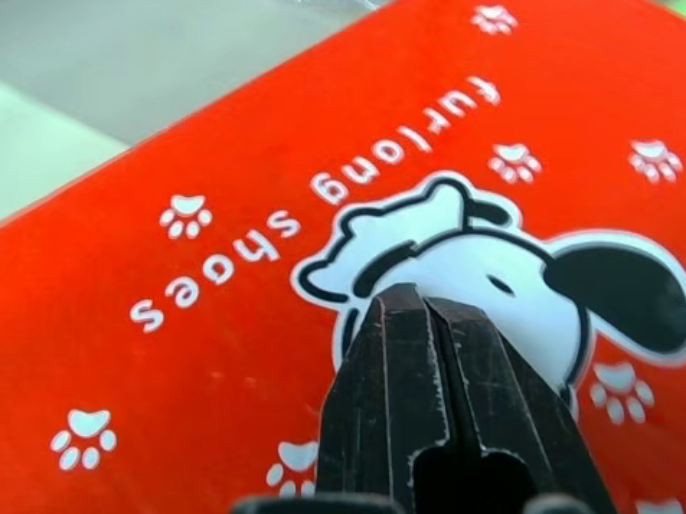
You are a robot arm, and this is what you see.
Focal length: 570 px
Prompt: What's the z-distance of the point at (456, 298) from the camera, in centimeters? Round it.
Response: 11cm

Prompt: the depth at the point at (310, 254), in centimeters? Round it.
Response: 12cm

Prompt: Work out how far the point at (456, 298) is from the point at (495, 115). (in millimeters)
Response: 51mm

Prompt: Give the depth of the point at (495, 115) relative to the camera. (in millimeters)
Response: 134mm

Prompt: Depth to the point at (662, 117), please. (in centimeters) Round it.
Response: 13cm

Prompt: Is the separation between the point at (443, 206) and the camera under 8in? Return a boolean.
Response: true

